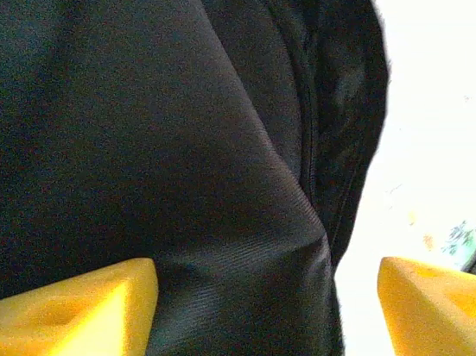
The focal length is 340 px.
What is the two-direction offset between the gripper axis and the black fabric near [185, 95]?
28 millimetres left and 39 millimetres up
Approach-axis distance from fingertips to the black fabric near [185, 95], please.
40 millimetres
